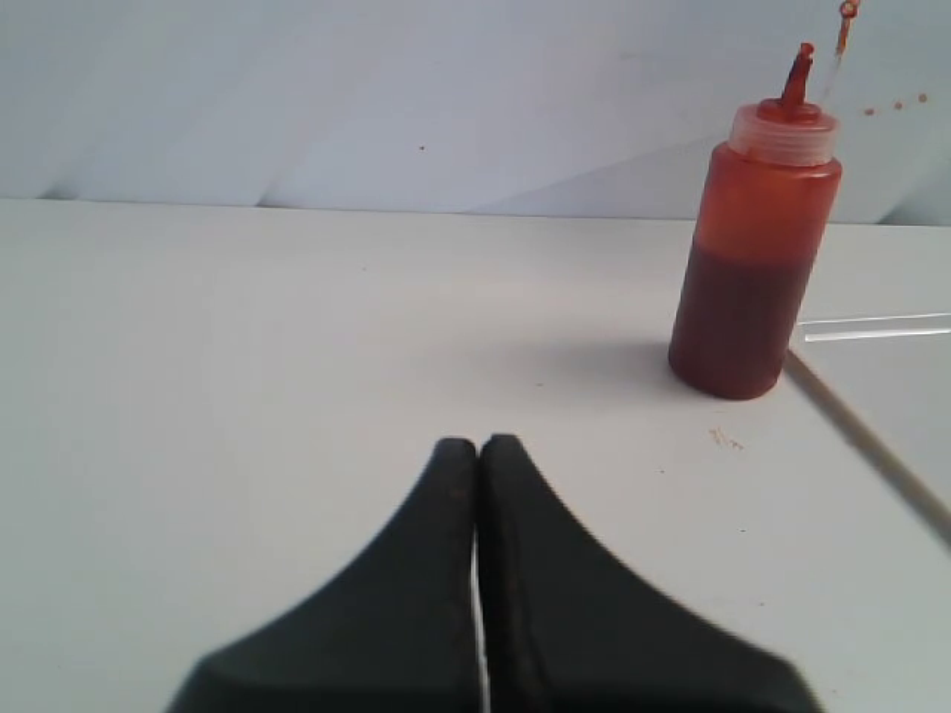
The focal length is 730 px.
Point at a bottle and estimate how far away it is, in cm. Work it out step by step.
Location: (774, 177)
Endpoints: (702, 201), (821, 238)
Apparent span = √((821 - 702)² + (238 - 201)²) = 125 px
Physical span ≈ 6.6 cm
Depth = focal length · physical span / apparent span = 730 · 6.6 / 125 = 38.5 cm
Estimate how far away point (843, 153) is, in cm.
68.4
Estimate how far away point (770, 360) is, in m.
0.45
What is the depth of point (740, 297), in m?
0.43
